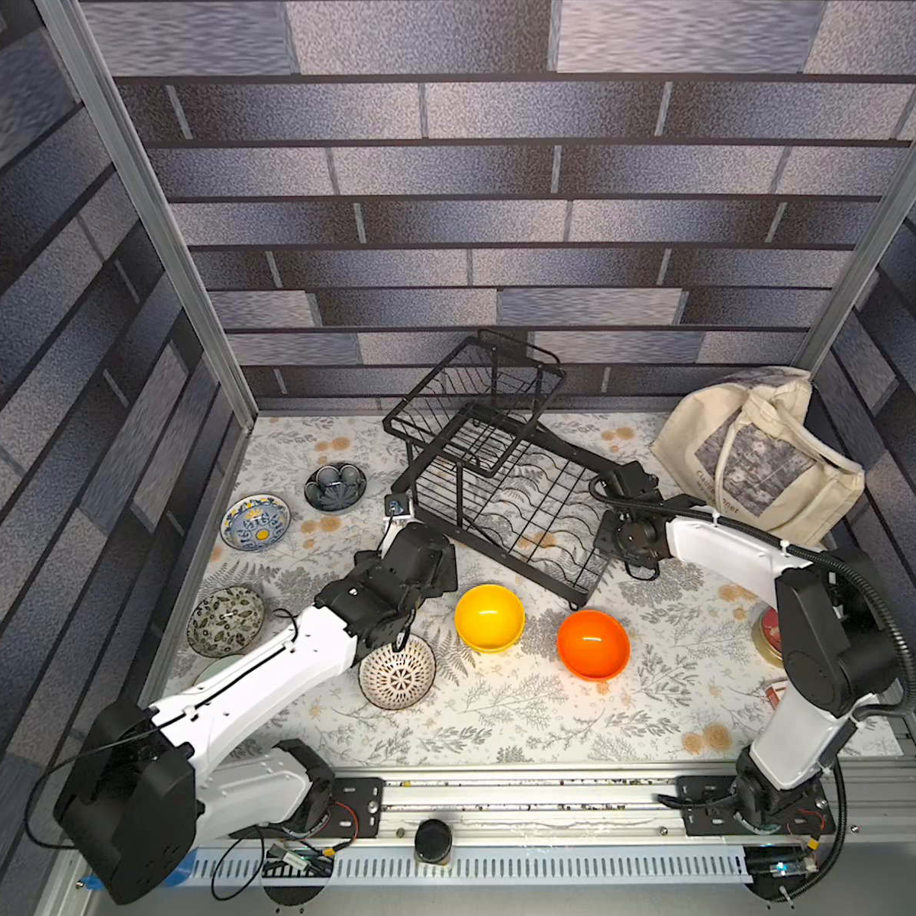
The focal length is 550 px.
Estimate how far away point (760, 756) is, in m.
0.651
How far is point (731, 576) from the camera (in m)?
0.593
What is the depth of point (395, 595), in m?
0.628
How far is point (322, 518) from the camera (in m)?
1.060
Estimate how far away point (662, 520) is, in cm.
67.9
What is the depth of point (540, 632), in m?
0.919
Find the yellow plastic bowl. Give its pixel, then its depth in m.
(488, 618), 0.904 m
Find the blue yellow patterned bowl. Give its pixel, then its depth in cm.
(256, 521), 104.1 cm
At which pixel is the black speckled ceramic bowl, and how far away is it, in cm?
(235, 616), 92.0 cm
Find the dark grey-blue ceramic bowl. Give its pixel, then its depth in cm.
(332, 486), 107.8 cm
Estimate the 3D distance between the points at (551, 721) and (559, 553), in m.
0.290
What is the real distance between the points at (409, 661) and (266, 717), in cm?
38.9
